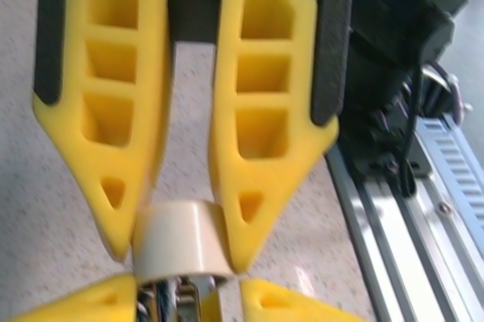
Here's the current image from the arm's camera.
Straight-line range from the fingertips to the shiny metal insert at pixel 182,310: 0.7 cm.
